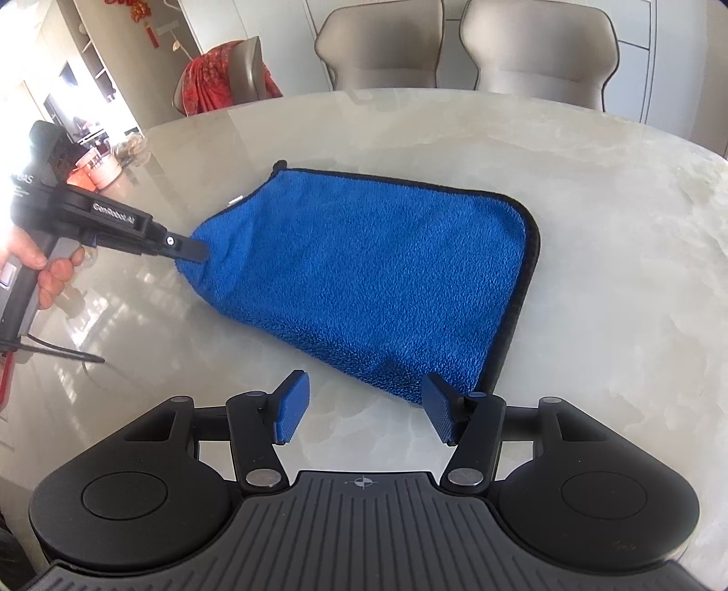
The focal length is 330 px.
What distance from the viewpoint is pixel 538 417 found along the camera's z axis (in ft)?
0.258

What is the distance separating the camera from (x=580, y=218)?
8.18 inches

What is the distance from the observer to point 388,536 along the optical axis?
0.142 feet

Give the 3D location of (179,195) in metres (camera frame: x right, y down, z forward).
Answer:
(-0.238, -0.132, 0.376)

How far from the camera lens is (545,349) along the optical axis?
16.0 cm

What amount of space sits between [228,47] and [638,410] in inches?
52.74

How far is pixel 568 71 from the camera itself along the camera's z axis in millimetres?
654

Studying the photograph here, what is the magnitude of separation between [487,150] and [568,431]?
27.6cm

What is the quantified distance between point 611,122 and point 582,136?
7.9 cm

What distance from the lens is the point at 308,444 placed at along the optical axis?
0.545 ft

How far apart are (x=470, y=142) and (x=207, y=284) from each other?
0.270 m

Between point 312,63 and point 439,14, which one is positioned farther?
point 312,63

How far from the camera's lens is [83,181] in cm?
56.4

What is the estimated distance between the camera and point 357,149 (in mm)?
327

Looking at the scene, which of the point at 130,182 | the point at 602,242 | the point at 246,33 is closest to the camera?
the point at 602,242

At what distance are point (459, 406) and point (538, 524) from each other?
5.1cm

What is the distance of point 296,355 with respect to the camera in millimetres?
205

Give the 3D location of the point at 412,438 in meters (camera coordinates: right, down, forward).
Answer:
(0.022, 0.067, 0.154)

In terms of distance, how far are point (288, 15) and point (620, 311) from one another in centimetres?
150.2

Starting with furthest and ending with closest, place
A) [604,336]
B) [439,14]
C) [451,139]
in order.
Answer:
1. [439,14]
2. [451,139]
3. [604,336]

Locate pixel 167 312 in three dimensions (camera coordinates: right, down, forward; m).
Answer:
(-0.165, 0.012, 0.250)

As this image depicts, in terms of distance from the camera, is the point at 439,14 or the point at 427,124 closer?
the point at 427,124

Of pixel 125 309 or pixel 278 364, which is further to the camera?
pixel 125 309
